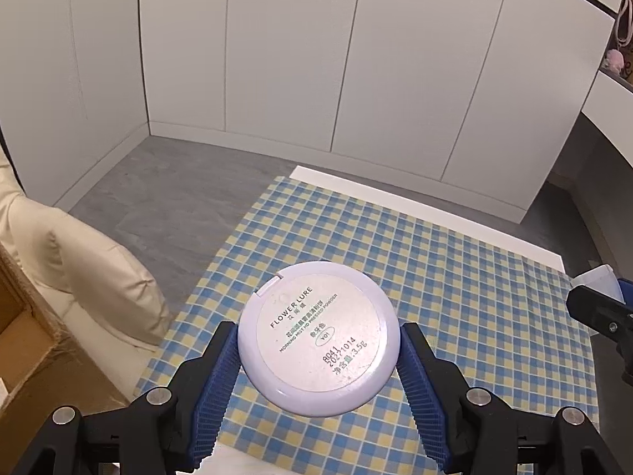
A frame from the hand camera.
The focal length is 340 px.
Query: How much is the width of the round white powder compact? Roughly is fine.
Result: 55 millimeters
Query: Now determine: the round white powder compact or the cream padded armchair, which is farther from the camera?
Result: the cream padded armchair
